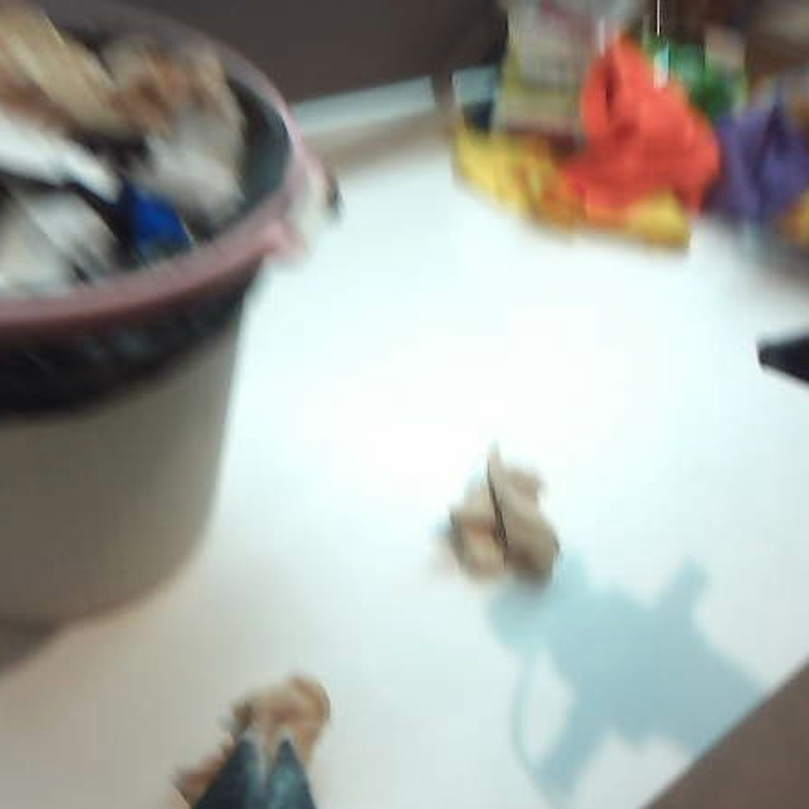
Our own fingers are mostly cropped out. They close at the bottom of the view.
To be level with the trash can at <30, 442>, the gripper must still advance 9 inches.
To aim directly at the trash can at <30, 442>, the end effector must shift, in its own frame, down.
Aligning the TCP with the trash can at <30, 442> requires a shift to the left.
